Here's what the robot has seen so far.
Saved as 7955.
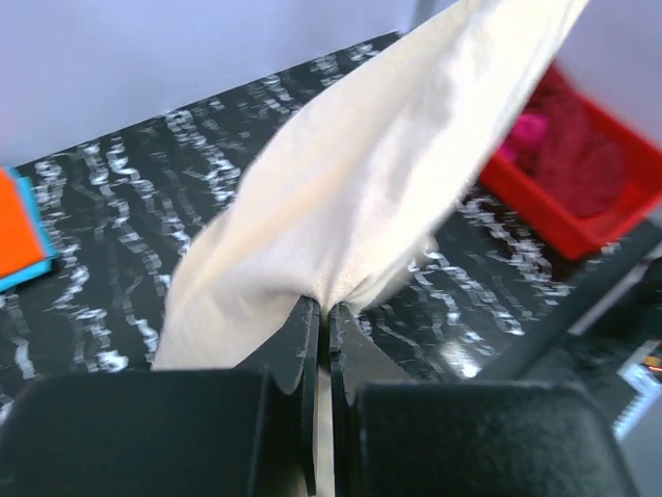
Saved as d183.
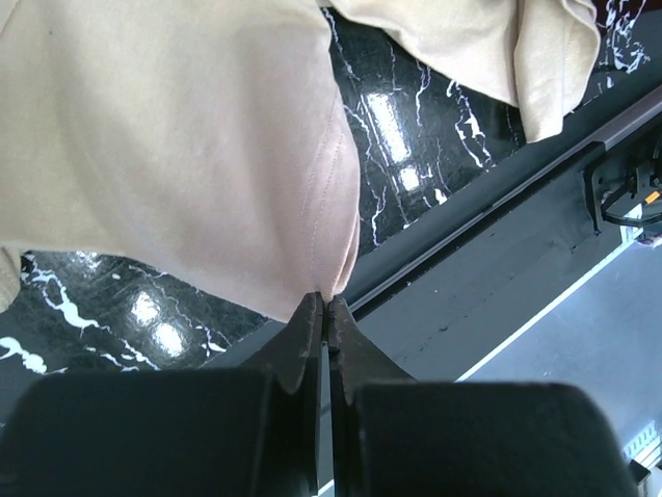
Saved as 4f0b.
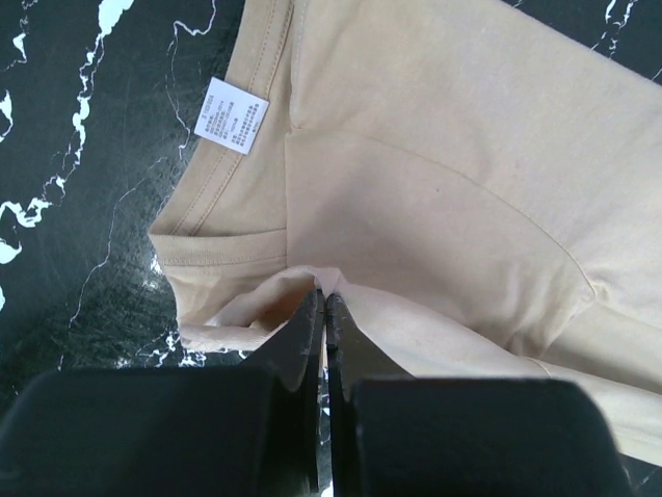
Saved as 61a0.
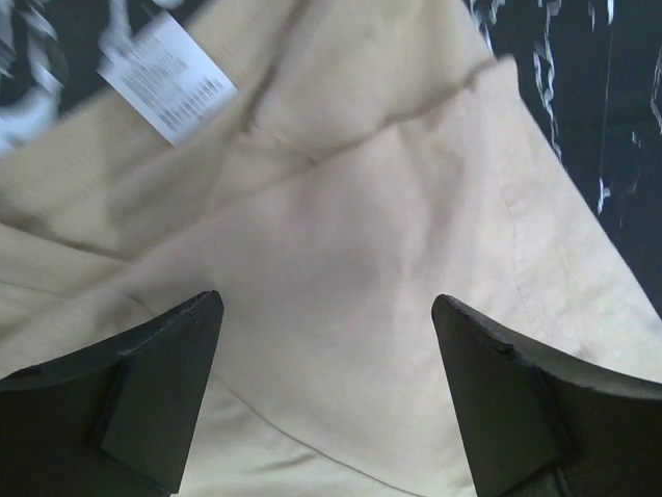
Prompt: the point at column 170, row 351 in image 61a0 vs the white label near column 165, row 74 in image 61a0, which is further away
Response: The white label near column 165, row 74 in image 61a0.

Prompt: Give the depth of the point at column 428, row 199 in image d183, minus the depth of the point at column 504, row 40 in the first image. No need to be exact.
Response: 10 cm.

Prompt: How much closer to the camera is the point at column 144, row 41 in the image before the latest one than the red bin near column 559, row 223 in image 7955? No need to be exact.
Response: 43 cm.

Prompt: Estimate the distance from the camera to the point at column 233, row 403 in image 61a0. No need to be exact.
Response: 17 cm.

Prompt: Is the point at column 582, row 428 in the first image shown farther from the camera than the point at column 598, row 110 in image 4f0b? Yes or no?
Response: No.

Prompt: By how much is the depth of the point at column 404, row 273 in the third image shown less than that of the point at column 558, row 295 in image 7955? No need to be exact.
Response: 39 cm.

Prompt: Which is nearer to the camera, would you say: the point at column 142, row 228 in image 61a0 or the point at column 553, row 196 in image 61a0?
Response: The point at column 142, row 228 in image 61a0.

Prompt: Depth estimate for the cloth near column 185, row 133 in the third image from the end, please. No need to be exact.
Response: 20 cm.

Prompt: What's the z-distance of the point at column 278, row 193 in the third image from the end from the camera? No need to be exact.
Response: 19 cm.

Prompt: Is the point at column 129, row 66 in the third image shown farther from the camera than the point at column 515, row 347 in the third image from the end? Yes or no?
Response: No.

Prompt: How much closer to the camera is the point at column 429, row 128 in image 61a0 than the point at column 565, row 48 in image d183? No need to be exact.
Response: 10 cm.

